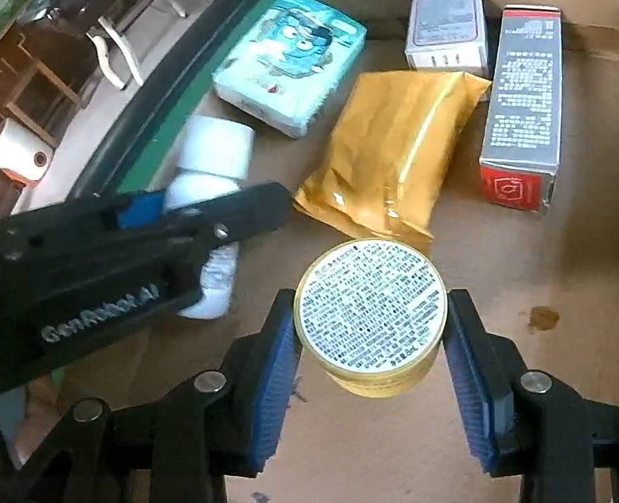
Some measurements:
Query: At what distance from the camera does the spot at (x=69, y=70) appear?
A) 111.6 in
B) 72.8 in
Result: B) 72.8 in
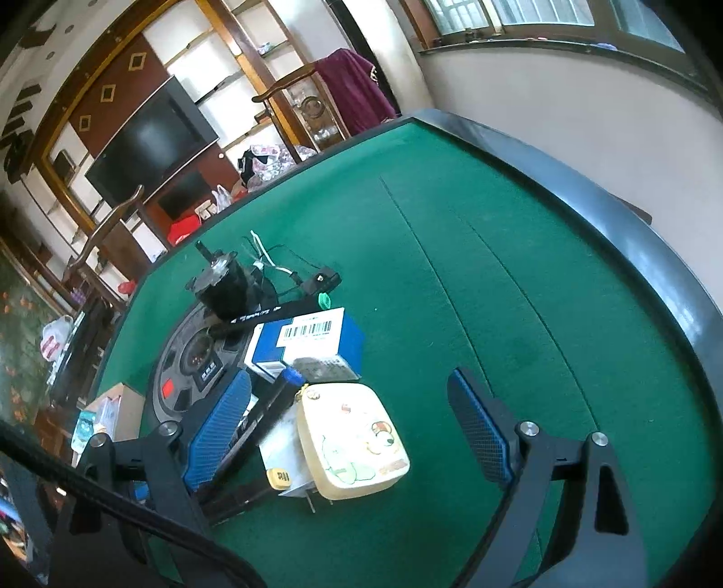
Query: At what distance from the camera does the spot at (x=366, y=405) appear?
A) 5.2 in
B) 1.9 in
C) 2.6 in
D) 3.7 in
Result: A) 5.2 in
